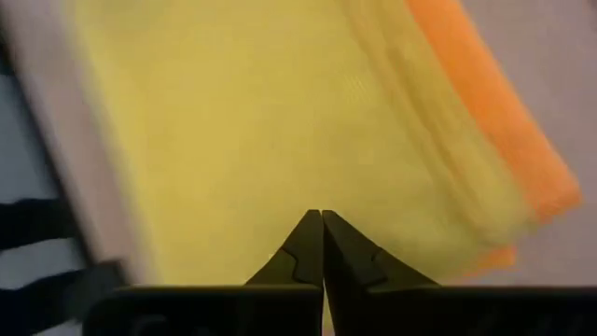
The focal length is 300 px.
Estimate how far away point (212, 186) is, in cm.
19.1
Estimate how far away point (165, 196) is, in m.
0.20
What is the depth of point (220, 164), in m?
0.19
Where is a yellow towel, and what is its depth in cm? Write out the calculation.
Location: (264, 127)
Edges: (109, 141), (485, 141)
Apparent span = 485 - 109 = 376 px
True span ≈ 23.6 cm
Depth = focal length * true span / apparent span = 300 * 23.6 / 376 = 18.8 cm
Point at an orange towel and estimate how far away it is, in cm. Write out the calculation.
Location: (548, 182)
Edges: (472, 115), (512, 88)
Apparent span = sqrt((512 - 472)^2 + (115 - 88)^2) = 48 px
True span ≈ 2.4 cm
Depth = focal length * true span / apparent span = 300 * 2.4 / 48 = 15.0 cm
